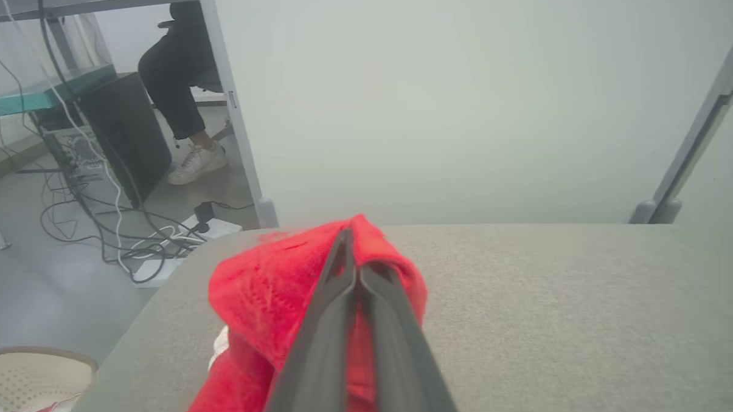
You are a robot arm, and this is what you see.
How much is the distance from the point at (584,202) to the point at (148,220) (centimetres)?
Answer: About 145.6 centimetres.
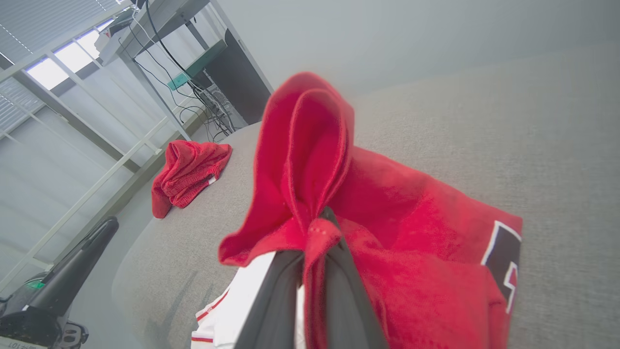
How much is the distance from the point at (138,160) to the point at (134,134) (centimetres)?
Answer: About 24.5 centimetres.
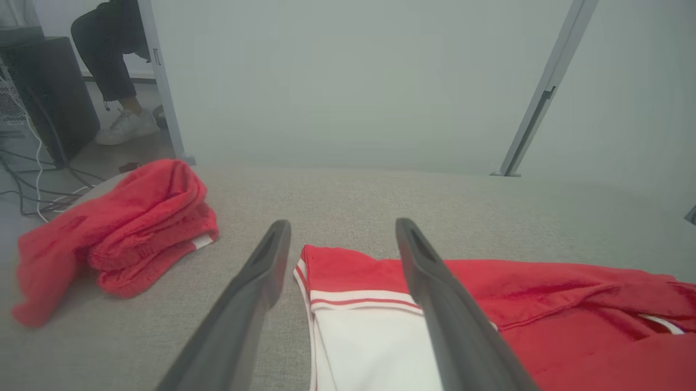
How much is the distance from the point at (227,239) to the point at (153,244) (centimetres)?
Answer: About 7.4 centimetres.
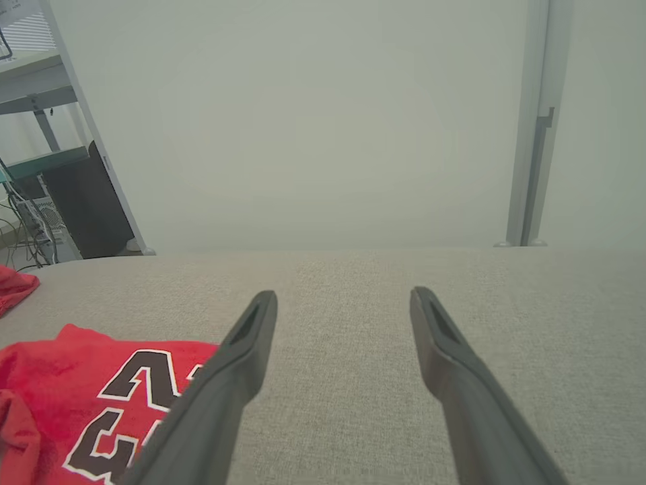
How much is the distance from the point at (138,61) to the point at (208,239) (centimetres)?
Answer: About 42.7 centimetres.
